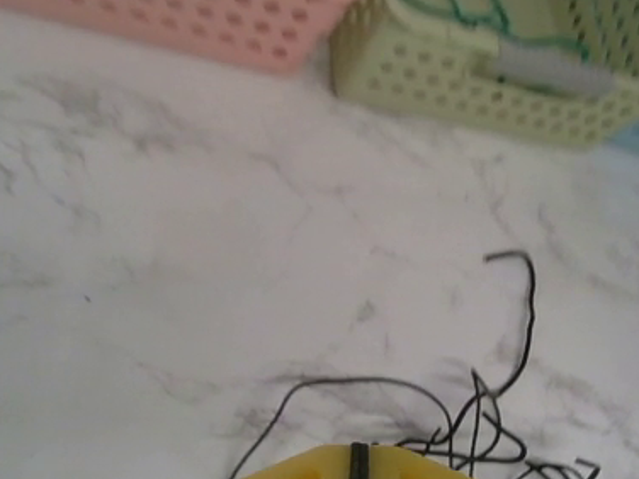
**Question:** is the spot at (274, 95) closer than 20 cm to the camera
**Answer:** No

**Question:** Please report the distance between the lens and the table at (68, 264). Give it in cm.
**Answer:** Roughly 29.8 cm.

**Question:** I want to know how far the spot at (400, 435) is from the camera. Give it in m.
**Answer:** About 0.321 m from the camera.

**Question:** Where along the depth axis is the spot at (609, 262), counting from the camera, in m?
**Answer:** 0.427 m or so.

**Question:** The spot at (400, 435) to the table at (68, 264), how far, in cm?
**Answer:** Looks like 17.5 cm.

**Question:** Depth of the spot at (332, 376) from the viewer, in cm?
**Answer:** It's 32.1 cm away.

